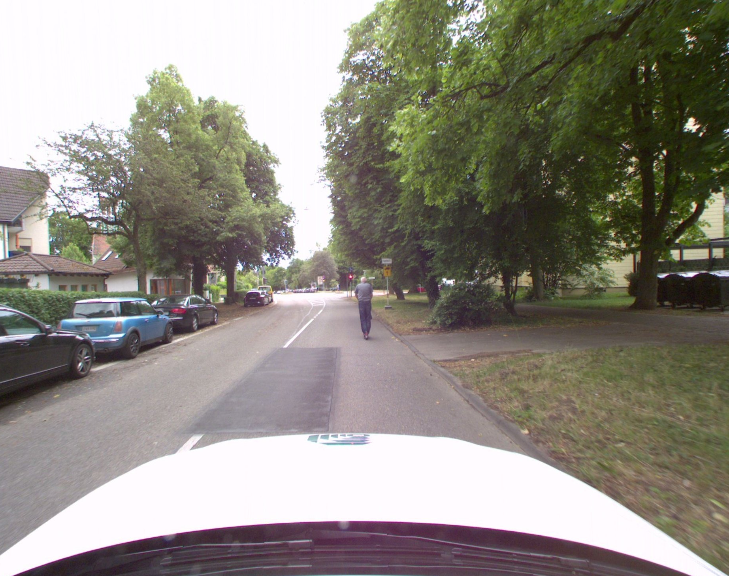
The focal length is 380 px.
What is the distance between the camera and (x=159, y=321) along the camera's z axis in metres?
10.1

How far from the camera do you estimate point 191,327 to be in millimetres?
13565

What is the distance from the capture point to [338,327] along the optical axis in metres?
14.9

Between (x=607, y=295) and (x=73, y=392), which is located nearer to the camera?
(x=73, y=392)

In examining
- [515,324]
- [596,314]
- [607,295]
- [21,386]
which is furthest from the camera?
[607,295]

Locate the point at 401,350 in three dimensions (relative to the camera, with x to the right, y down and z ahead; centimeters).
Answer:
(85, 153, 956)

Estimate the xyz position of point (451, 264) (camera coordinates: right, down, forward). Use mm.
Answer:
(2900, -816, 13431)

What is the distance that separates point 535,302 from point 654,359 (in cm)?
1595

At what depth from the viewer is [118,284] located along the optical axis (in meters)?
31.4

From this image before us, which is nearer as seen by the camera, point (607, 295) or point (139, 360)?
point (139, 360)

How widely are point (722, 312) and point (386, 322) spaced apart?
12.0 meters

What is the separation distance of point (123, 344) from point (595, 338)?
439 inches

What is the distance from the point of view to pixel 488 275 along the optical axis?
44.9 feet

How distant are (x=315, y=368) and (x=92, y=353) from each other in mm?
4319

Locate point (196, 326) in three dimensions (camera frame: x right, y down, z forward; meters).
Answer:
(-6.43, 1.46, 14.04)

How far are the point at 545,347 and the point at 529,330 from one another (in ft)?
9.41

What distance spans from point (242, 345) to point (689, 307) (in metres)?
17.8

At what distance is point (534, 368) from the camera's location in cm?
623

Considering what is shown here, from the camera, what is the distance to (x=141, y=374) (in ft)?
22.8

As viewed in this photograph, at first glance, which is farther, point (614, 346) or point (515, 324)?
point (515, 324)

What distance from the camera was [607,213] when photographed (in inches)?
810

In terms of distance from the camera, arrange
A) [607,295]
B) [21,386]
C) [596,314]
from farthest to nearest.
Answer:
[607,295] → [596,314] → [21,386]

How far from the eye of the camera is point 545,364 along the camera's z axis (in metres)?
6.45
